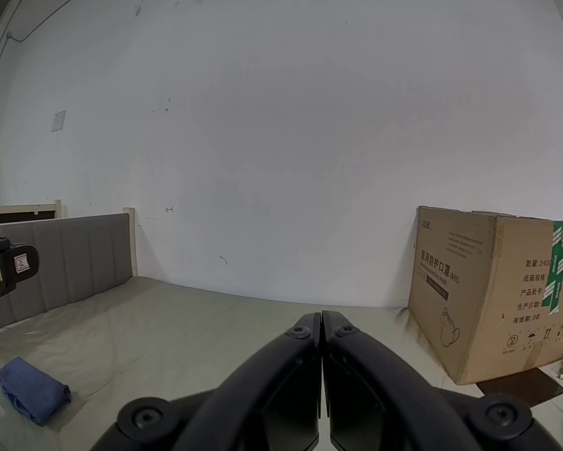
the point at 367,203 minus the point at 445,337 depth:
0.438 m
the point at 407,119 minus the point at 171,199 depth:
-0.273 m
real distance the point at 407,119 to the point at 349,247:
0.670 m
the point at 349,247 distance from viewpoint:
1.111 m
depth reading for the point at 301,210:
1.135 m
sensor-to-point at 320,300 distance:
1.163 m
